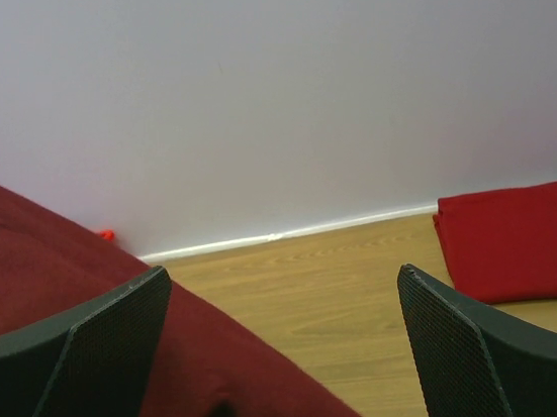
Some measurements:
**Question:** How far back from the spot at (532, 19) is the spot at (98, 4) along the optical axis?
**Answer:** 3.6 in.

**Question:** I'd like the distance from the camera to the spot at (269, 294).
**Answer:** 25.2 in.

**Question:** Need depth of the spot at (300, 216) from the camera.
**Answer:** 30.2 in.

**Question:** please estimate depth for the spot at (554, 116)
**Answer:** 23.0 in.

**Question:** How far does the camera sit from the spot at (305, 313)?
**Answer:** 22.7 in.

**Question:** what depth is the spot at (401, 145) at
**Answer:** 25.7 in.

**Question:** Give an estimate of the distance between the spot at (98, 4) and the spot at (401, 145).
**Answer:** 20.4 in.

